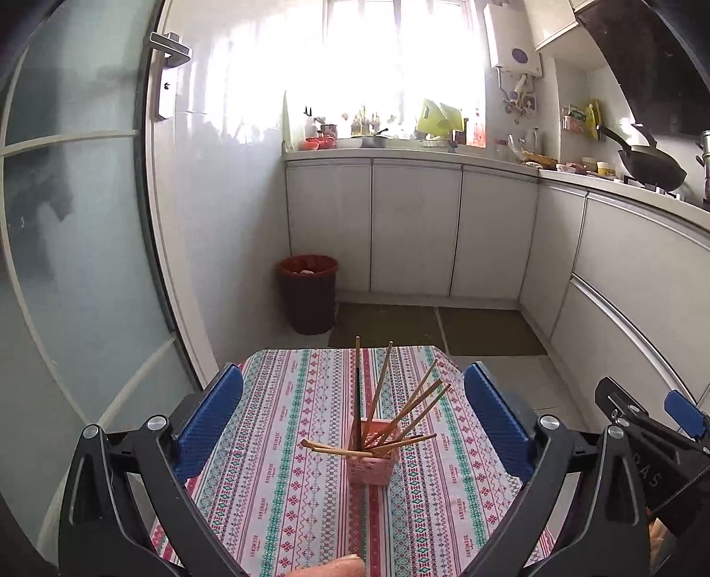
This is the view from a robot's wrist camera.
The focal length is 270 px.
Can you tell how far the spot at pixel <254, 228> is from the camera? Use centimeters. 93.4 cm
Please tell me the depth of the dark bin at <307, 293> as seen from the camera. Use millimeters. 1106 mm
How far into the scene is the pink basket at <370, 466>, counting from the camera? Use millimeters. 324 mm
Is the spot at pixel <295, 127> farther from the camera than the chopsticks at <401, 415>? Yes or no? Yes
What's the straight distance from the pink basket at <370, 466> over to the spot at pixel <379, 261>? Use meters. 1.049 m
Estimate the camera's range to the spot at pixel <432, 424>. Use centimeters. 47.4 cm
